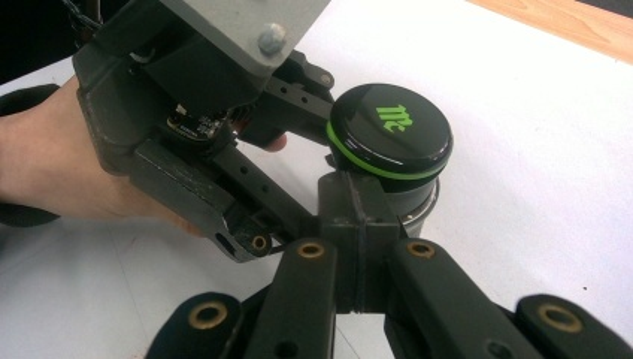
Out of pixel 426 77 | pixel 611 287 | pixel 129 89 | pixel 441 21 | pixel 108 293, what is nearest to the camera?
pixel 129 89

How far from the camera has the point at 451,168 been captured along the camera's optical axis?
22.1cm

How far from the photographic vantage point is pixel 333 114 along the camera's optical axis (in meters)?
0.112

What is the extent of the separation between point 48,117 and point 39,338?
153mm

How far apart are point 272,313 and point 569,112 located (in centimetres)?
26.6

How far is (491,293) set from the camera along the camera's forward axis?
17.4 centimetres

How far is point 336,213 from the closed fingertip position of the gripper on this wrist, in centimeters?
1.8

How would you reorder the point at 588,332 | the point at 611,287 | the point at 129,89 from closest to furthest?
the point at 588,332, the point at 129,89, the point at 611,287

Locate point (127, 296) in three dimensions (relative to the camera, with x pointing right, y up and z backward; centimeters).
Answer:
(-11.8, -7.4, -20.2)

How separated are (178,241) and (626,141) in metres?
0.305

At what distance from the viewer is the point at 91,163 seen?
11.7 centimetres

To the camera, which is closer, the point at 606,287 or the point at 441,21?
the point at 606,287

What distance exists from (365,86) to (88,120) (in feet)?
0.283

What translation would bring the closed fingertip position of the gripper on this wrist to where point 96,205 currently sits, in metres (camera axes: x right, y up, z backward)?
(-0.099, -0.004, -0.020)

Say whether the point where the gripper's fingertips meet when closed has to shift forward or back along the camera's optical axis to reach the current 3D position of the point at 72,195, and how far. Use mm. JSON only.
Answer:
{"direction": "forward", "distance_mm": 19}

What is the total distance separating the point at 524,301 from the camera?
0.222 feet

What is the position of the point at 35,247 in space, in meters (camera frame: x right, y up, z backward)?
(-0.202, -0.049, -0.232)

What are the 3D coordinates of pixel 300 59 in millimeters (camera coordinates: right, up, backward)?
(-6, 49, -134)

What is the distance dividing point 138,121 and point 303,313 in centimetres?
6.1

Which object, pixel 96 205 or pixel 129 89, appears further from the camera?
pixel 96 205

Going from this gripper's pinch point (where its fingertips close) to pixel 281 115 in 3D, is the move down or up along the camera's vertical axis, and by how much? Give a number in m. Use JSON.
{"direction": "up", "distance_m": 0.033}

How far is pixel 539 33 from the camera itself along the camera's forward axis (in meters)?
0.283

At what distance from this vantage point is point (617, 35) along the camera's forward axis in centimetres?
29.8

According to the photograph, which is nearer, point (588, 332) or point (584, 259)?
point (588, 332)

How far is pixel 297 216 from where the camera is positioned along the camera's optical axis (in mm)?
101

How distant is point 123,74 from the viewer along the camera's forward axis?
8.2 cm

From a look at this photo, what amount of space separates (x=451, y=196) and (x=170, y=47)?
0.188m
